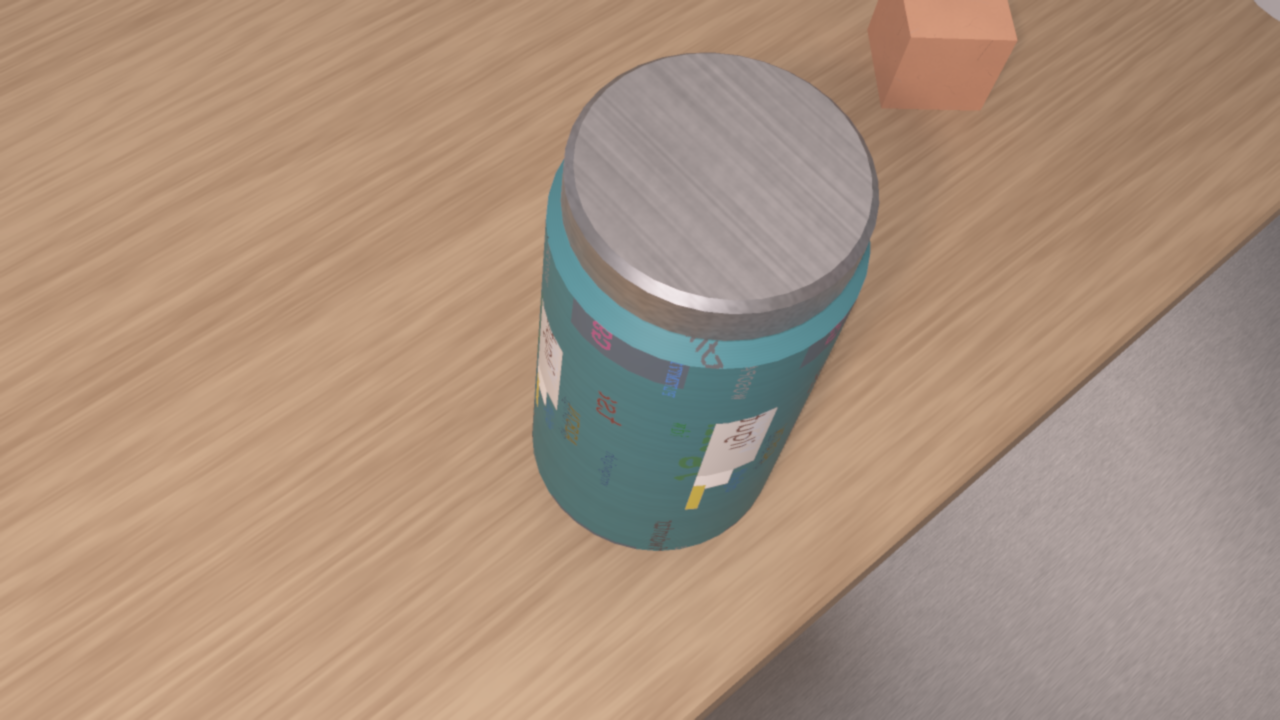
1. Does a 1.8 in opening suffice to grasp the jar at x=692, y=291 across its width? Format: JSON
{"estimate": false}
2. Who's closer to the camera, the jar at x=692, y=291 or the cube at x=939, y=51? Format: JSON
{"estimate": "jar"}
3. How much is the distance from the jar at x=692, y=291 to the cube at x=939, y=51? [inches] Format: JSON
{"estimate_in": 8.9}
